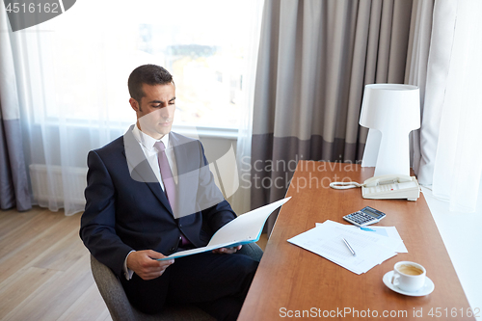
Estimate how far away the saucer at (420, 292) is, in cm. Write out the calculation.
Opposite edges: (382, 279), (434, 289)
Physical span parallel to the image plane ~ 13.2 cm
Span in pixels = sqrt((434 - 382)**2 + (289 - 279)**2) = 53 px
Focal length ~ 410 px
Distance = focal length * physical span / span in pixels = 410 * 13.2 / 53 = 102.1 cm
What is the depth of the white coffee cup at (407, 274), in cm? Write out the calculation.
Opposite edges: (393, 276), (426, 276)
Physical span parallel to the image plane ~ 8.3 cm
Span in pixels = 426 - 393 = 33 px
Distance = focal length * physical span / span in pixels = 410 * 8.3 / 33 = 103.1 cm
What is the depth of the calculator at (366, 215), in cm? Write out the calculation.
Opposite edges: (342, 218), (385, 214)
Physical span parallel to the image plane ~ 15.2 cm
Span in pixels = sqrt((385 - 342)**2 + (218 - 214)**2) = 43 px
Distance = focal length * physical span / span in pixels = 410 * 15.2 / 43 = 144.9 cm
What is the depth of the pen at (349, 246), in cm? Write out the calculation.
Opposite edges: (343, 238), (355, 256)
Physical span parallel to the image plane ~ 6.6 cm
Span in pixels = sqrt((355 - 343)**2 + (256 - 238)**2) = 22 px
Distance = focal length * physical span / span in pixels = 410 * 6.6 / 22 = 123.0 cm
